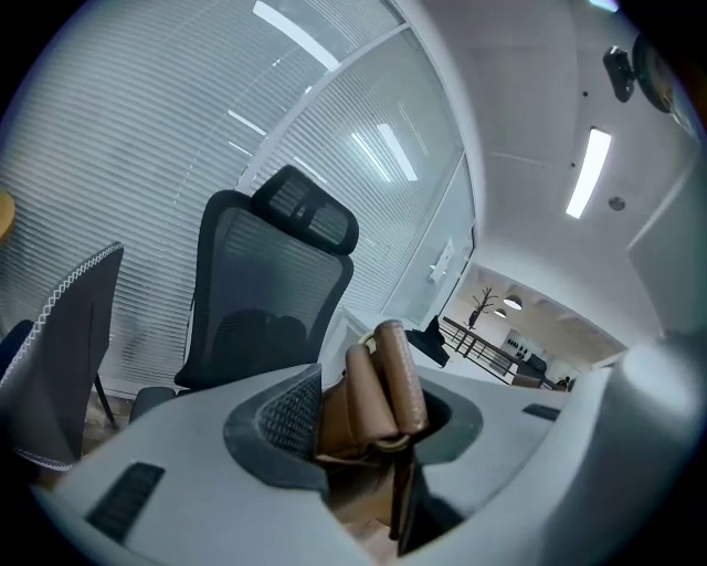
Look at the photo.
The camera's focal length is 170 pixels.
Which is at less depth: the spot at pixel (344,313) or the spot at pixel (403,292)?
spot at pixel (344,313)
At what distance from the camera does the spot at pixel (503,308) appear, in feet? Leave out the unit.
13.3
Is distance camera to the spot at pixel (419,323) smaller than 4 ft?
No.
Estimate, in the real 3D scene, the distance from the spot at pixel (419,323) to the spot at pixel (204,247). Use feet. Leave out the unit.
7.5
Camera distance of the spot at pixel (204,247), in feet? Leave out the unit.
1.1
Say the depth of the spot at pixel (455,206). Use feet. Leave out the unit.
4.6
